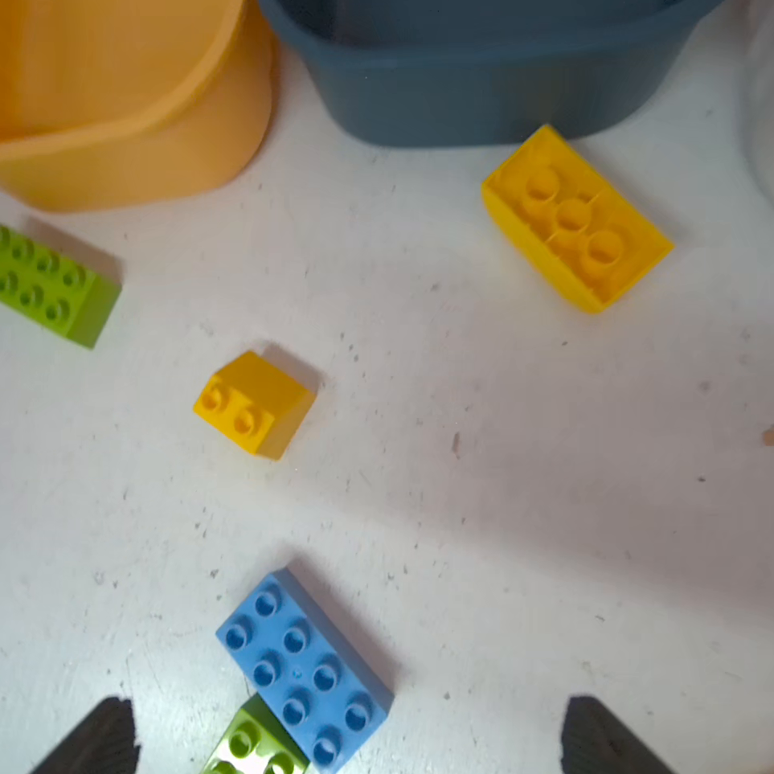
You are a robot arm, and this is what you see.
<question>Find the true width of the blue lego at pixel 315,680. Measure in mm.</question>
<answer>~36 millimetres</answer>
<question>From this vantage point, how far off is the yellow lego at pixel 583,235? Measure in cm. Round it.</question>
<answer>~20 centimetres</answer>
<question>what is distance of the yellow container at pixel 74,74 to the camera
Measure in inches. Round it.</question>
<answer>~11 inches</answer>
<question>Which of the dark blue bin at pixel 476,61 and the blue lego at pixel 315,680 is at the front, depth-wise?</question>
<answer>The dark blue bin</answer>
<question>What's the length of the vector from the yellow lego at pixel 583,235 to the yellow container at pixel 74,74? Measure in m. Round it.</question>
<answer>~0.26 metres</answer>
